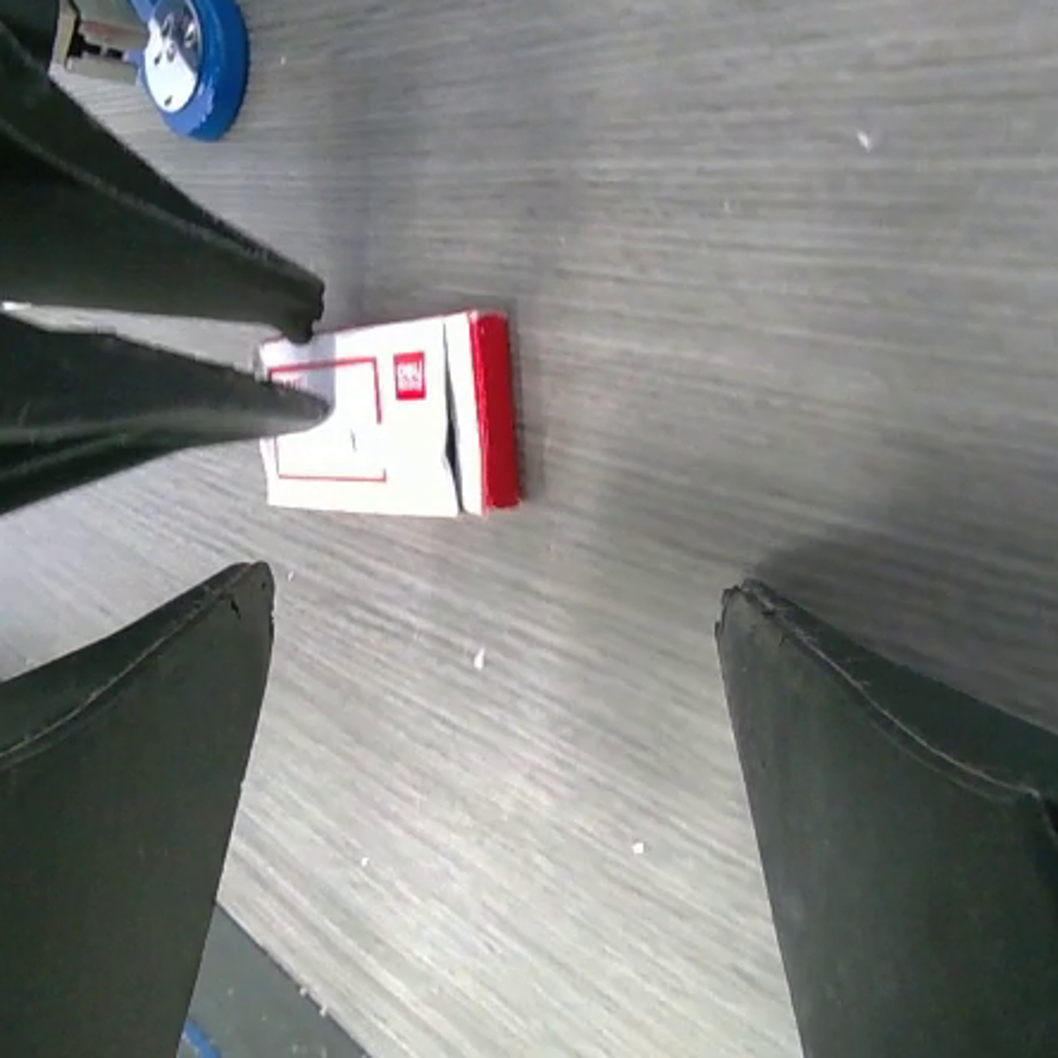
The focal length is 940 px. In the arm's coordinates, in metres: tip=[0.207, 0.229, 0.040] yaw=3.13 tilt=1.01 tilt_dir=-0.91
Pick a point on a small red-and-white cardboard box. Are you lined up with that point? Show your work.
Small red-and-white cardboard box: pixel (420, 432)
Where the gripper would land if lowered straight down: (608, 567)
Offset right in the picture ~ -0.037 m
Offset up in the picture ~ 0.023 m
Picture right, in the arm's axes = (cos(yaw), sin(yaw)) = (cos(3.13), sin(3.13)) = (-1.000, 0.012)
Picture up, in the arm's axes = (-sin(yaw), cos(yaw)) = (-0.012, -1.000)
Move = offset right * picture right + offset up * picture up = -0.037 * (-1.000, 0.012) + 0.023 * (-0.012, -1.000) = (0.037, -0.023) m
Target = tip + move = (0.207, 0.229) + (0.037, -0.023) = (0.244, 0.206) m
Distance to move = sqrt(0.037**2 + (-0.023)**2) = 0.044 m
Lined up (within 0.02 m)? 0.044 >= 0.02, so no
